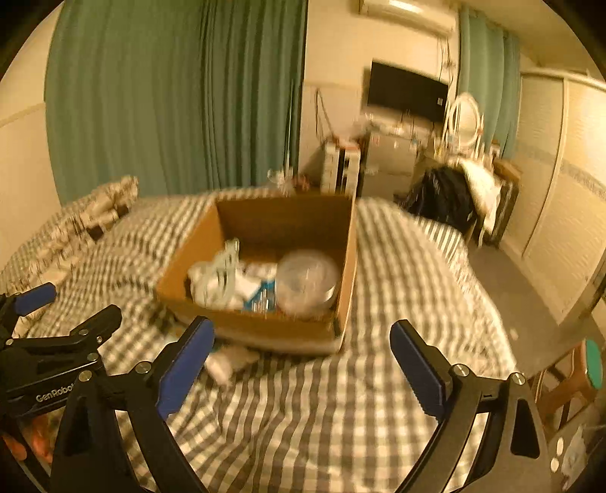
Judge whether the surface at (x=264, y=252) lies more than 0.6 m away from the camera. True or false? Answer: False
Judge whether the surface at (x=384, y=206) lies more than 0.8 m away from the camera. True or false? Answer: False
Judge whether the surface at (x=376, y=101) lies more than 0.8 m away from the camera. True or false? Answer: True
